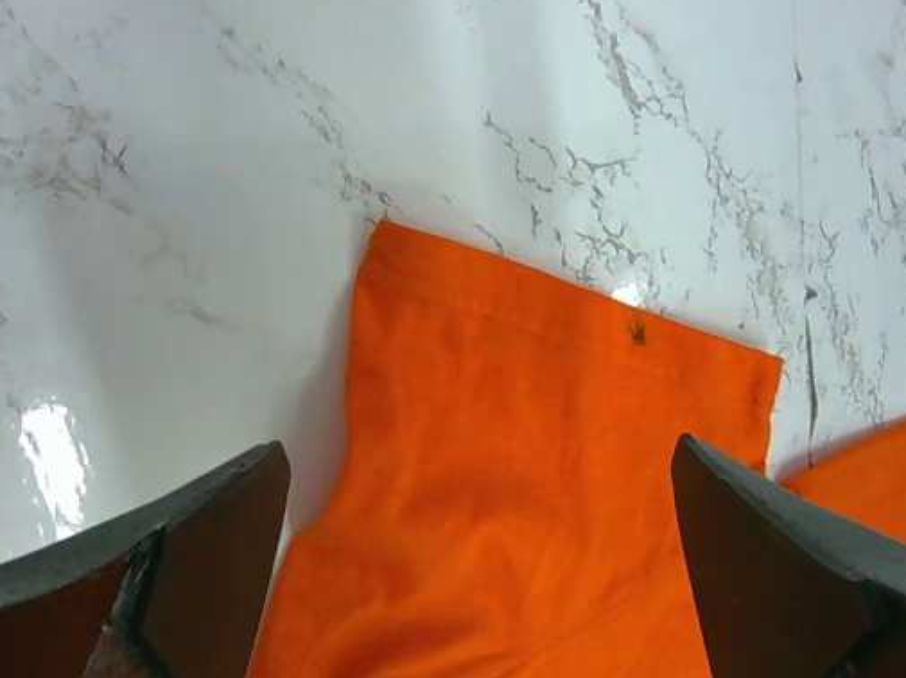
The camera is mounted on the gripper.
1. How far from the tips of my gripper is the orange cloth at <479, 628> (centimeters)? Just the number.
10.8
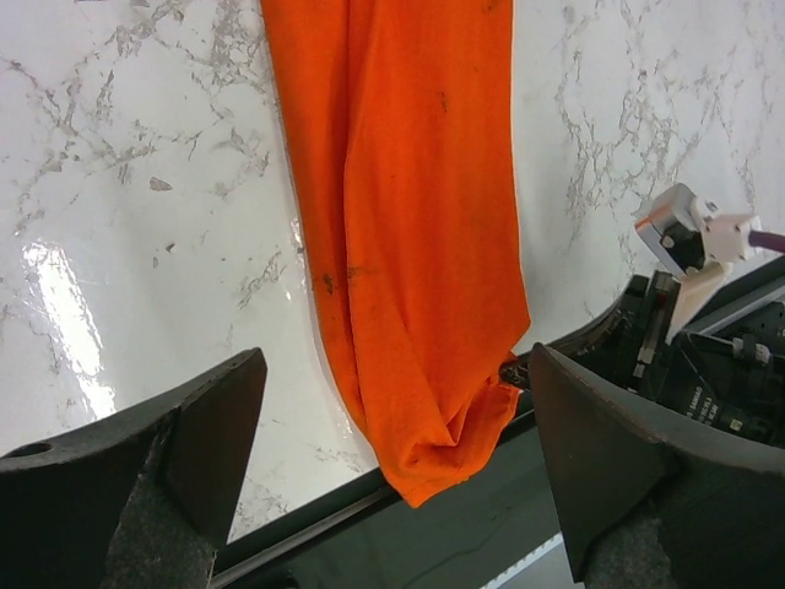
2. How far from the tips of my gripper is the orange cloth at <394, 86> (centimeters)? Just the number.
20.4
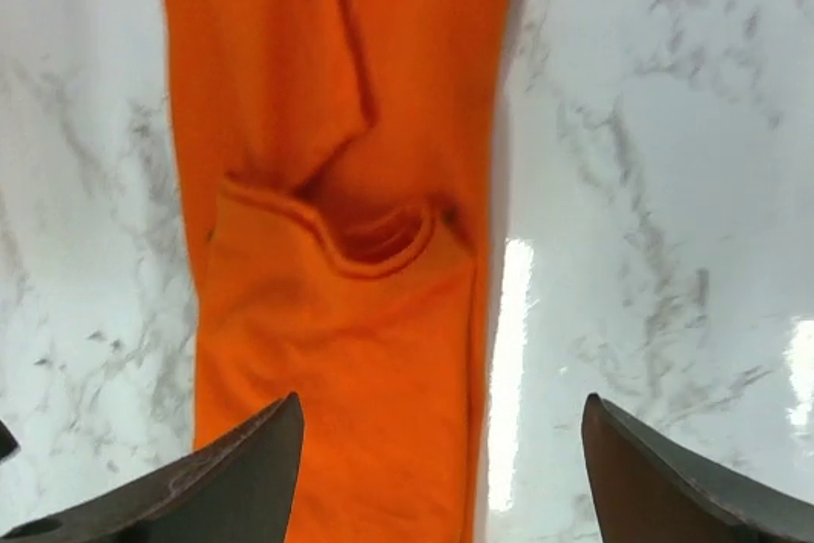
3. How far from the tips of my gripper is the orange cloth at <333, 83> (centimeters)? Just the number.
17.1
